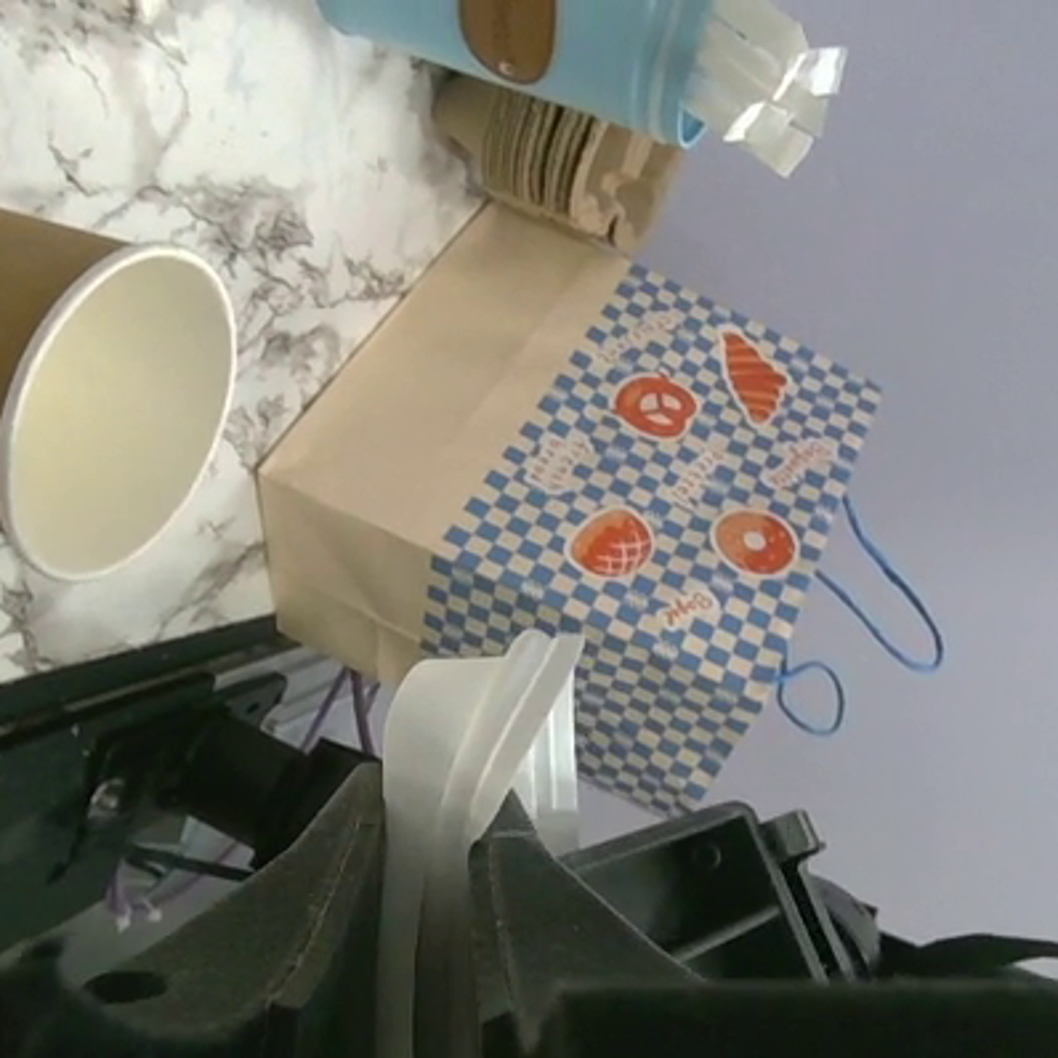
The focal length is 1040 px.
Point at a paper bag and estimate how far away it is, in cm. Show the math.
Location: (564, 445)
Endpoints: (331, 387), (799, 611)
Size in pixels = sqrt((799 - 331)**2 + (611 - 387)**2) = 519 px
True size ~ 27.8 cm
Distance = focal length * true size / size in pixels = 1040 * 27.8 / 519 = 55.7 cm
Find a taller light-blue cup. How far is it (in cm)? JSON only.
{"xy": [612, 59], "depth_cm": 37.1}
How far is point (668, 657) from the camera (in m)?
0.502
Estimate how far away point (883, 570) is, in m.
0.773
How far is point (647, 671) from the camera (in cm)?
51.4
